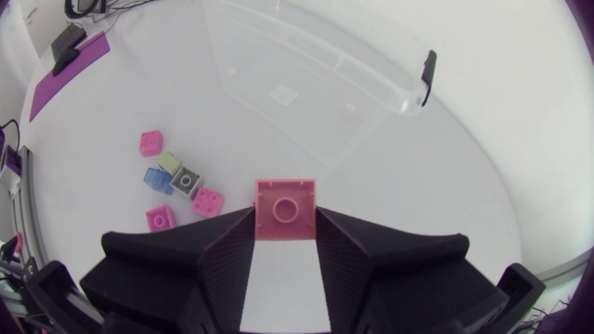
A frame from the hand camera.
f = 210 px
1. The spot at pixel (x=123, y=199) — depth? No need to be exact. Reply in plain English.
About 22 centimeters from the camera.
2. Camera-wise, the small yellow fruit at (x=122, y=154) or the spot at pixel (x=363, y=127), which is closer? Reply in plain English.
I can't find the small yellow fruit in this picture.
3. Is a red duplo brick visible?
yes
